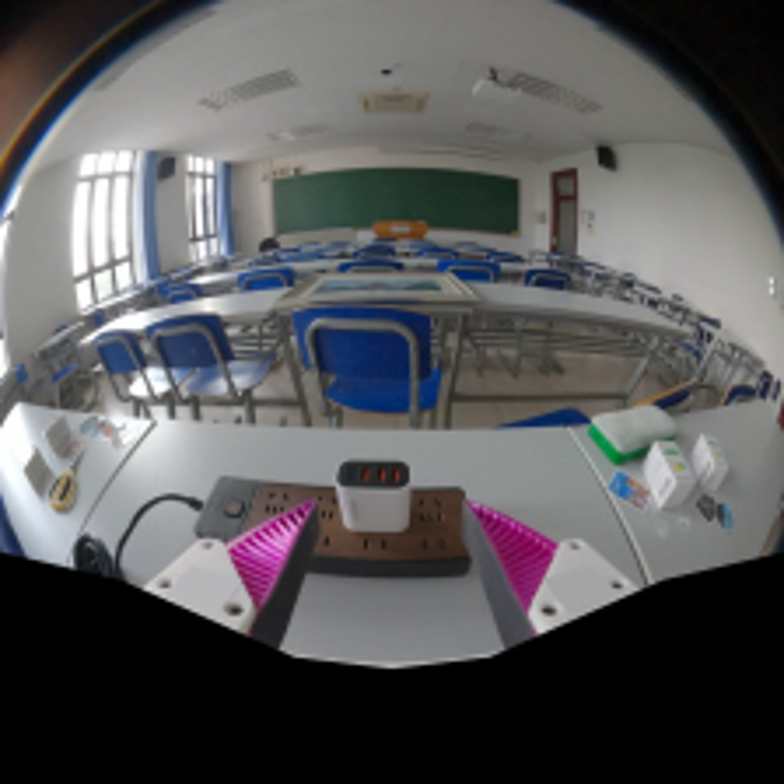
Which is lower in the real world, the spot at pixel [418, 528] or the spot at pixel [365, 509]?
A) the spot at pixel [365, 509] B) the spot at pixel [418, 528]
B
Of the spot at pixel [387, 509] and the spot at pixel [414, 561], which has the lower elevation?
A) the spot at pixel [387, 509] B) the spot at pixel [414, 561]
B
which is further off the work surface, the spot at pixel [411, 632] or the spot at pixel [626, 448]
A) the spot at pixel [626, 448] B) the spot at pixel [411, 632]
A
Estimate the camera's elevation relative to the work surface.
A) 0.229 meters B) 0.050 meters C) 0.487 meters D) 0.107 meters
A
